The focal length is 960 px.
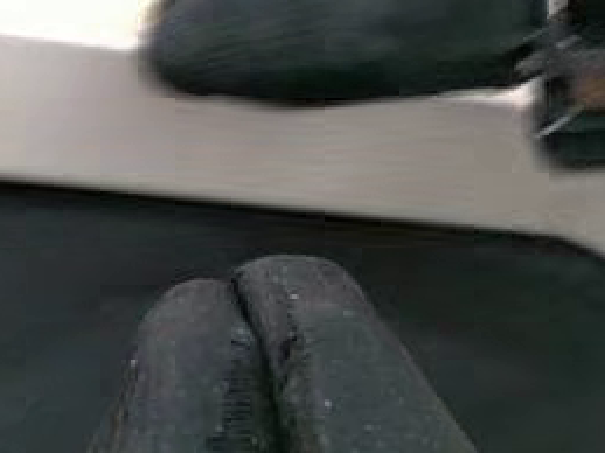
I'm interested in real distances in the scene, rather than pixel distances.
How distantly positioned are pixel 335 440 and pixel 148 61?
10.1 centimetres

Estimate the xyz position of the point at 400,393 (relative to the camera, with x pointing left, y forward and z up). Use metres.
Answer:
(-0.007, 0.068, -0.012)

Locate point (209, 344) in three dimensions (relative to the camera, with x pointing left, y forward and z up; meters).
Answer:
(0.007, 0.073, -0.009)

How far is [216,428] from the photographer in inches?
2.54

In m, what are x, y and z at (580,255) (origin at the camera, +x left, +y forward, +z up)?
(-0.050, 0.179, -0.005)

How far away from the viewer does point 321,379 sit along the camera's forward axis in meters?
0.068

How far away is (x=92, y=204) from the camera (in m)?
0.159

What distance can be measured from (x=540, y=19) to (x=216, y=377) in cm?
11.4

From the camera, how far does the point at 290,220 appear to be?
167 millimetres

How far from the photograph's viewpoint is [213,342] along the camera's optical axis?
0.073 meters

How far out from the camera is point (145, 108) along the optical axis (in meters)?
0.156

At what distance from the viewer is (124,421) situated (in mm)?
67

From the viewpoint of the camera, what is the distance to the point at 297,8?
166mm

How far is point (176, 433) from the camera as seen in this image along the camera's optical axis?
2.50 inches

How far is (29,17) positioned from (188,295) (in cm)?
8.2

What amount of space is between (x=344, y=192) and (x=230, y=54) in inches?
1.25
